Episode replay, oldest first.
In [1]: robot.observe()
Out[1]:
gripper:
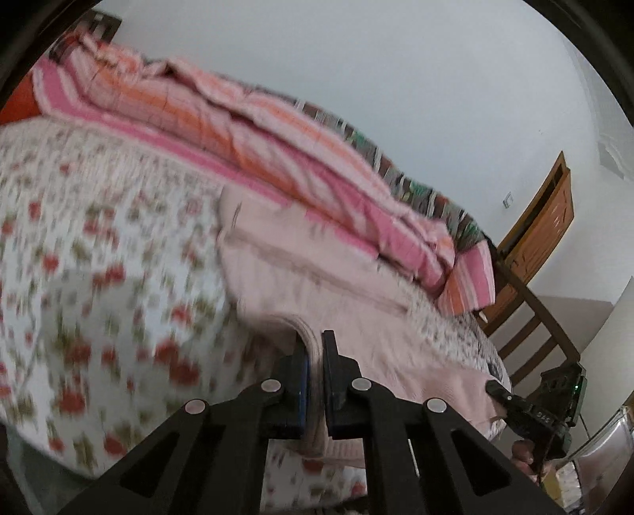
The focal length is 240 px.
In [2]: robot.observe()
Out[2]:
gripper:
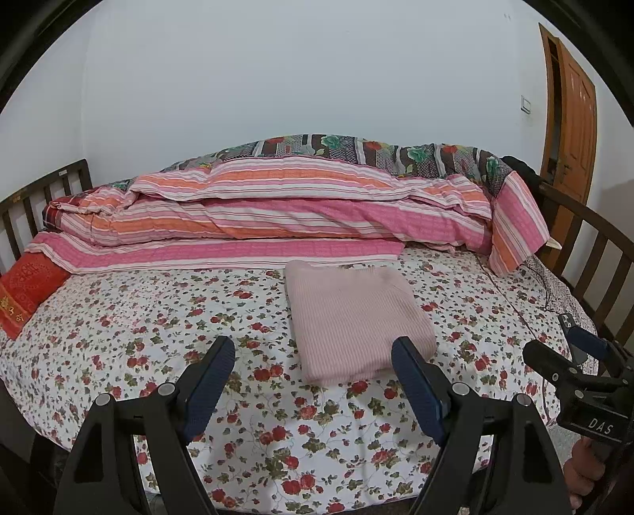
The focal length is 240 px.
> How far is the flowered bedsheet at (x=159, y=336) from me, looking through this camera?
about 35.6 cm
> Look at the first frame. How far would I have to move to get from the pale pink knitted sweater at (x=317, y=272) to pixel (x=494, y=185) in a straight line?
about 133.7 cm
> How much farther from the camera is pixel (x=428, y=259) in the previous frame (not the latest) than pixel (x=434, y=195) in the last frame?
13.6 cm
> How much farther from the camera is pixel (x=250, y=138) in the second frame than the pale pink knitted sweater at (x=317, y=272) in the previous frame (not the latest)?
39.0 cm
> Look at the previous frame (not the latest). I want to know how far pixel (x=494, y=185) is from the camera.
about 103.7 cm
